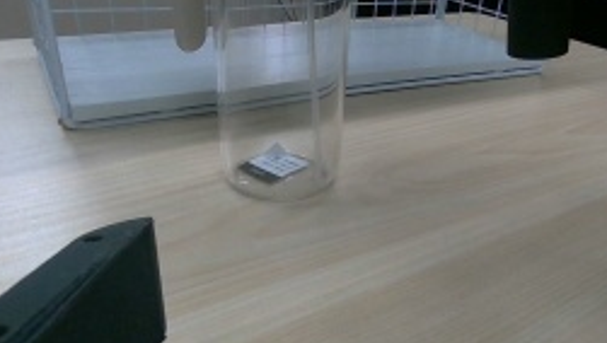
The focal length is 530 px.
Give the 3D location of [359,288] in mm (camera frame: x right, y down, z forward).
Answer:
(22, 45, 199)

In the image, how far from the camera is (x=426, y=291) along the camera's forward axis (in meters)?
0.20

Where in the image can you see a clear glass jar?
(276, 78)

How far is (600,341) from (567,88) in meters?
0.32

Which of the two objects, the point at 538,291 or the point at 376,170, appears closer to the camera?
the point at 538,291

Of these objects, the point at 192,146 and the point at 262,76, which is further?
the point at 192,146

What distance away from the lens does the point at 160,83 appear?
0.37 meters

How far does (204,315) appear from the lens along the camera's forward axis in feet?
0.61

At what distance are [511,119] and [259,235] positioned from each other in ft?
0.74

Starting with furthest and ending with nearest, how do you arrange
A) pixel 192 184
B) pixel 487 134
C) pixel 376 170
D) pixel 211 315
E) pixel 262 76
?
pixel 487 134 > pixel 376 170 > pixel 192 184 > pixel 262 76 > pixel 211 315

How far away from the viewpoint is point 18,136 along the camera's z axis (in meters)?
0.31

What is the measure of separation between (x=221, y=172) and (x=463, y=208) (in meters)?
0.12

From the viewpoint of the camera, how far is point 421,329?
18.0 centimetres

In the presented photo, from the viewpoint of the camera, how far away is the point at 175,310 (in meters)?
0.19

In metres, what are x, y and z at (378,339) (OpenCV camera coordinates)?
(0.026, 0.058, 0.176)

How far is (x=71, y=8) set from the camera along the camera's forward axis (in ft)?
4.79

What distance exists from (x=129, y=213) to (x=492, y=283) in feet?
0.52

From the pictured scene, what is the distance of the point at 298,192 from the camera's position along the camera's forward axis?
0.838 feet
